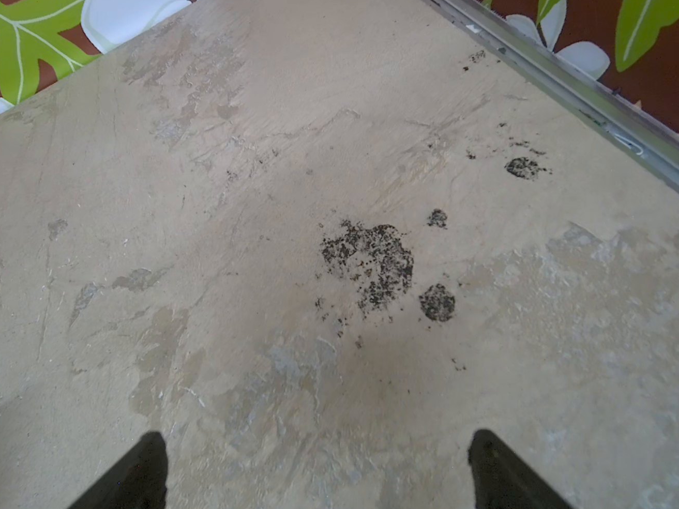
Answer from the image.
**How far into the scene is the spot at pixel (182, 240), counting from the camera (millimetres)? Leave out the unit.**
231

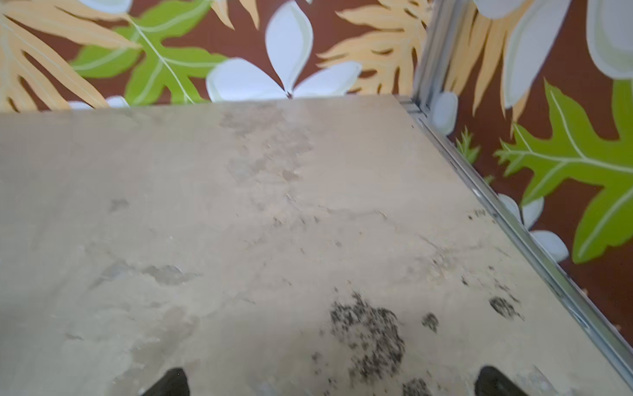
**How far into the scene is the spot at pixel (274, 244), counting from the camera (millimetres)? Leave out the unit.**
242

